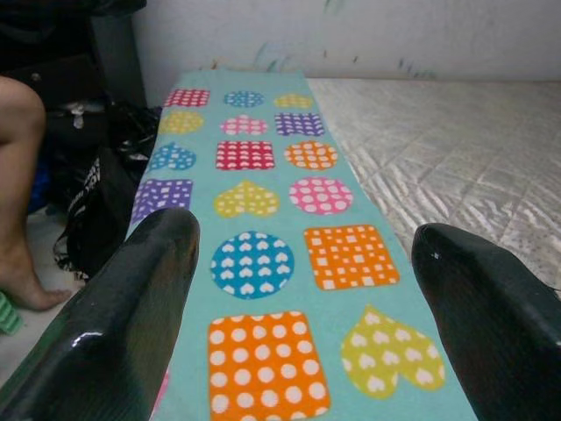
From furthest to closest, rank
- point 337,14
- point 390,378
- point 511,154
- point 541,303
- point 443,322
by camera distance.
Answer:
1. point 337,14
2. point 511,154
3. point 390,378
4. point 443,322
5. point 541,303

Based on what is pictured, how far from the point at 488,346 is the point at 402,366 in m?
0.432

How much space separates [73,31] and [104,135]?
0.844 feet

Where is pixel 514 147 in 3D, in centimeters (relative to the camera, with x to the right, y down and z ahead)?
(62.5, -16.8, 96.7)

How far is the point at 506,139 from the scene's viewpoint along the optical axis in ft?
3.316

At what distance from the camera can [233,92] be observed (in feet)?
3.723

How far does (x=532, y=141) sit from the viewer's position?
1006 mm

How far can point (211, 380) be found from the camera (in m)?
0.423

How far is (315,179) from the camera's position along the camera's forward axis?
0.778m

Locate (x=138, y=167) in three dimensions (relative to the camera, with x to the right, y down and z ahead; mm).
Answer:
(-384, -111, 932)

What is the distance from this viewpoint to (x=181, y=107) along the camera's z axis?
1017 millimetres

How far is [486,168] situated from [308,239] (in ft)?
1.764

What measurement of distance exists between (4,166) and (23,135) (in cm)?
8.0

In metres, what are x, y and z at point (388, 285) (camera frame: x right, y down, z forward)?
(0.162, 0.118, 0.553)

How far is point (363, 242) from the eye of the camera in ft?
2.058

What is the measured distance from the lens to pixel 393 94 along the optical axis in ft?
4.091

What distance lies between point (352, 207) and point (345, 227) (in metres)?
0.066

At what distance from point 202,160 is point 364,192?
366 millimetres

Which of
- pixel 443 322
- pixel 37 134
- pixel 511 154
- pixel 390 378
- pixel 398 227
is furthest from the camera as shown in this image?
pixel 511 154

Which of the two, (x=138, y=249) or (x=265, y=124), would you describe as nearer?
(x=138, y=249)

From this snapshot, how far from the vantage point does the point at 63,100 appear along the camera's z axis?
0.969m

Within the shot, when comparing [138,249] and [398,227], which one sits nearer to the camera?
[138,249]

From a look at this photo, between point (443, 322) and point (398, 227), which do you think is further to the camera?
point (398, 227)
